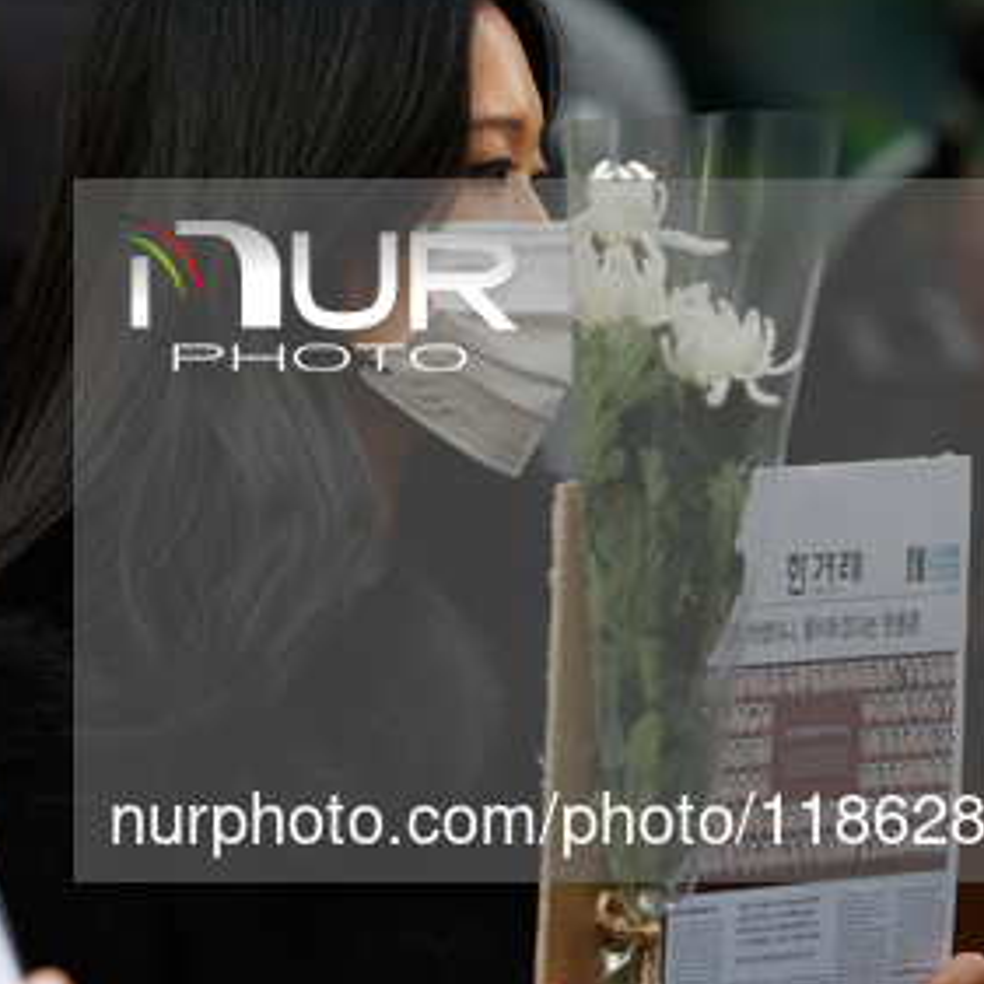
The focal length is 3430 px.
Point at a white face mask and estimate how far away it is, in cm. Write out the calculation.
Position in the image: (495, 358)
Opposite edges: (453, 442), (551, 222)
Apparent span = sqrt((551 - 453)^2 + (442 - 222)^2) = 241 px
Physical span ≈ 10.4 cm
Depth = focal length * physical span / apparent span = 3430 * 10.4 / 241 = 148.0 cm
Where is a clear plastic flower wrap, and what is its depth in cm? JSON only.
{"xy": [677, 460], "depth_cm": 131.6}
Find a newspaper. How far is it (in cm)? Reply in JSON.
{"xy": [831, 824], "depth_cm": 136.4}
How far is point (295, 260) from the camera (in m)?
1.451
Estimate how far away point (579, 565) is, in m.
1.327
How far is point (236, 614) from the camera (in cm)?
143.0
